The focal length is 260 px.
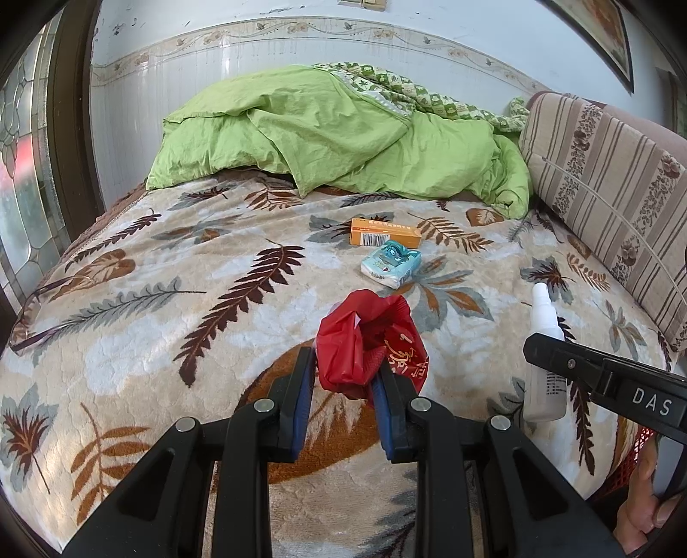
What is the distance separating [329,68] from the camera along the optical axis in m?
0.599

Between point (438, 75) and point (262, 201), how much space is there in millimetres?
843

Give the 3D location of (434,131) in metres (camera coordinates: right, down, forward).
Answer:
(0.250, -0.420, 0.600)

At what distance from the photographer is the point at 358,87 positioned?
562 millimetres

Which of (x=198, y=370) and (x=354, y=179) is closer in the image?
(x=198, y=370)

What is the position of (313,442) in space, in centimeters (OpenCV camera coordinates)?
(-1.9, 10.3, 15.2)

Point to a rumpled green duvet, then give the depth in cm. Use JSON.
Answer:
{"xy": [335, 129], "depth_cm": 51.0}

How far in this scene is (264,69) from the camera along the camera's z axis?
0.633m

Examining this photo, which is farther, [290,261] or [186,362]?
[290,261]

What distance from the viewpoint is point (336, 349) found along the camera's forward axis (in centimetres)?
9.3

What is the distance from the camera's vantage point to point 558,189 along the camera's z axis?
1.719ft

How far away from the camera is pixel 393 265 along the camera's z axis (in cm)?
31.5

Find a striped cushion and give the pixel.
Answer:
(610, 189)

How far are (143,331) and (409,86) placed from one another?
898 mm

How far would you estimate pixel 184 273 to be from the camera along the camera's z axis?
0.289 metres

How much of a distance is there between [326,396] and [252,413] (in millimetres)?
120

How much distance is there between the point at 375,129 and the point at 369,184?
0.144 metres

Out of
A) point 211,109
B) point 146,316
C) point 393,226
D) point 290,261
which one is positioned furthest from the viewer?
point 211,109

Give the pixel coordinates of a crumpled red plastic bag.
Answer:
(365, 339)

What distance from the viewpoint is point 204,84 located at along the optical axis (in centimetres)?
61.5
